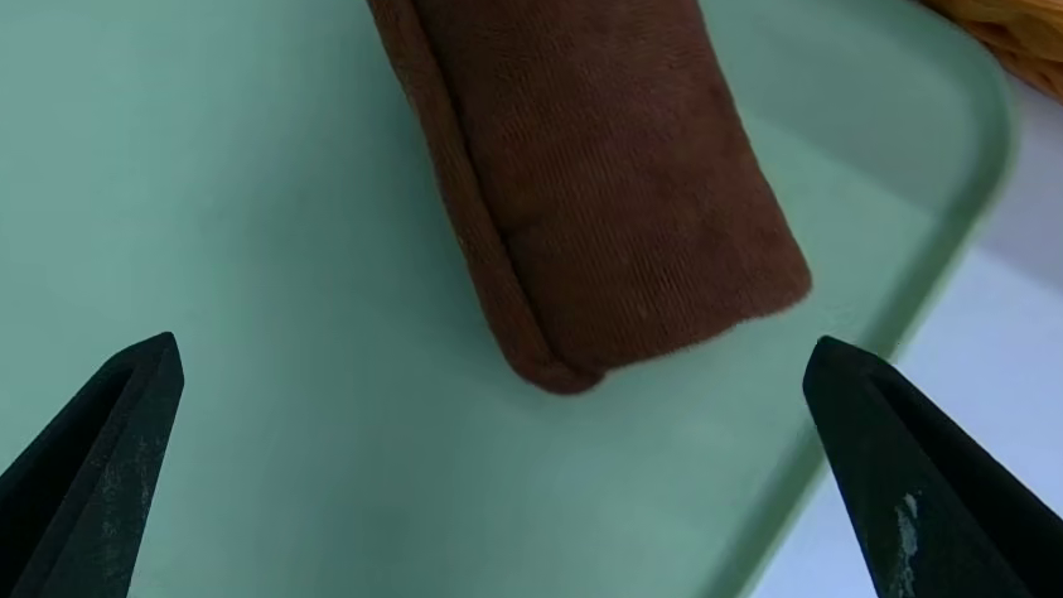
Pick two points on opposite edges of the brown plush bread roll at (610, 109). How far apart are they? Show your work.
Physical size: about 6.8 cm
Endpoints: (438, 179), (719, 66)
Apparent size = sqrt((719 - 438)^2 + (179 - 66)^2) = 303 px
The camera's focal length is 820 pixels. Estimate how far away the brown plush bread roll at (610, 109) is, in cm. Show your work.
Depth = focal length * physical size / apparent size = 820 * 6.8 / 303 = 18.4 cm
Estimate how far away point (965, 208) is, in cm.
22.8
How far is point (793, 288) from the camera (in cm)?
19.2
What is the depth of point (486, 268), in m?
0.19
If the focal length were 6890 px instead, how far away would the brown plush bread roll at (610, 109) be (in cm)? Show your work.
Depth = focal length * physical size / apparent size = 6890 * 6.8 / 303 = 154.6 cm
